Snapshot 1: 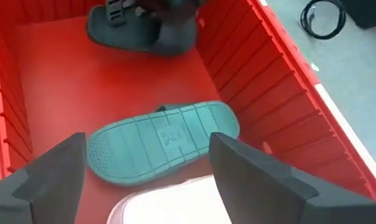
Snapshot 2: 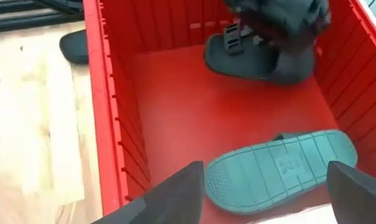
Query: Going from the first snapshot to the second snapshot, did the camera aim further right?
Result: No
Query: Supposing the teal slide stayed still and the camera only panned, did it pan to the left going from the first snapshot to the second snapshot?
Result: Yes
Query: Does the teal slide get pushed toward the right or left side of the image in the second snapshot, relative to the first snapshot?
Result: Right
